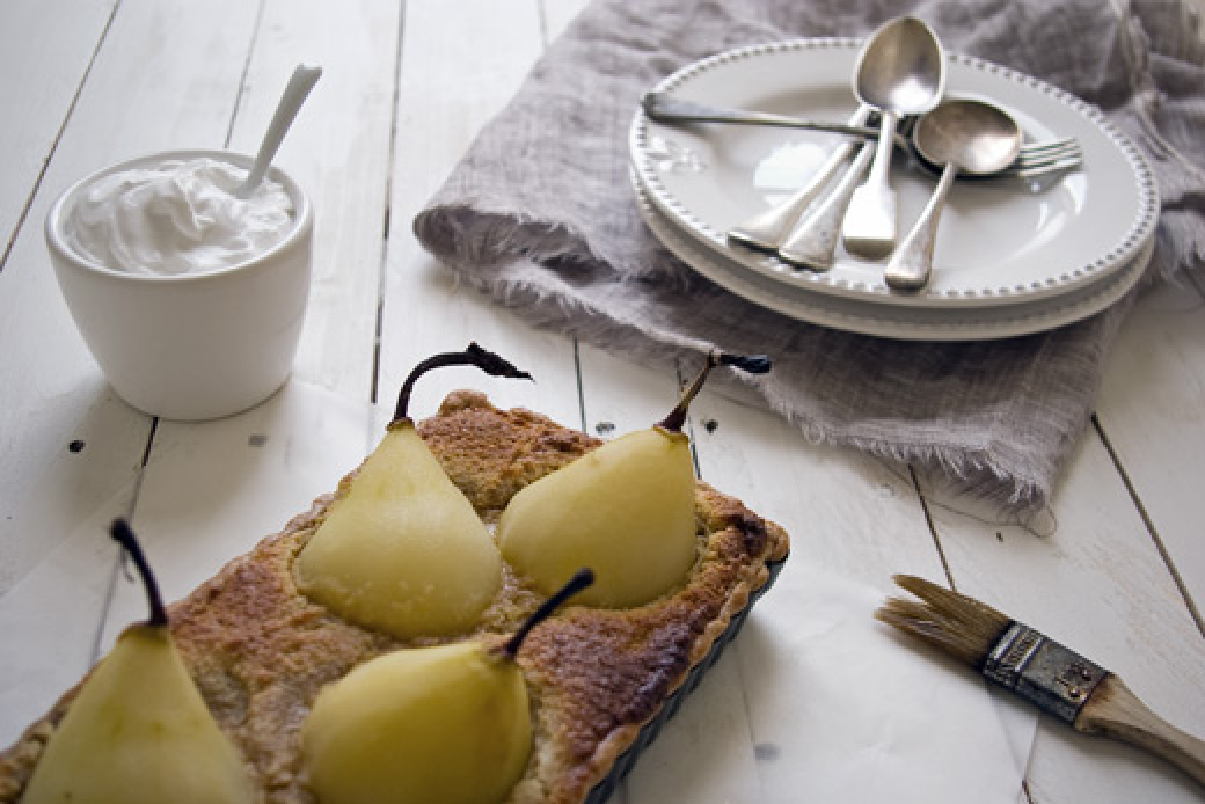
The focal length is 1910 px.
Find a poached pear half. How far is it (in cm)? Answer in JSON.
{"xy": [406, 534], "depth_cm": 58.0}
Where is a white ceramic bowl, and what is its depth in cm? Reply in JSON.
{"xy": [191, 313], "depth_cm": 68.1}
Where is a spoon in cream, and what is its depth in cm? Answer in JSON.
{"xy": [279, 126], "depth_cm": 71.0}
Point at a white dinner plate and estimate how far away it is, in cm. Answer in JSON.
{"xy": [972, 221], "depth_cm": 81.7}
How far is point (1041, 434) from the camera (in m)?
0.743
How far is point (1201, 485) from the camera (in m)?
0.745
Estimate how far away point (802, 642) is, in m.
0.661
